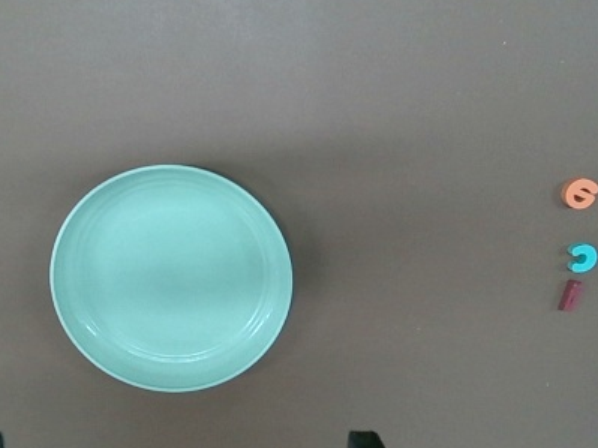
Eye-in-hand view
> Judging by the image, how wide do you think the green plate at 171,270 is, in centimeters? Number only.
19.5
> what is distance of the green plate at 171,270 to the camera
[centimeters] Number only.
49.1
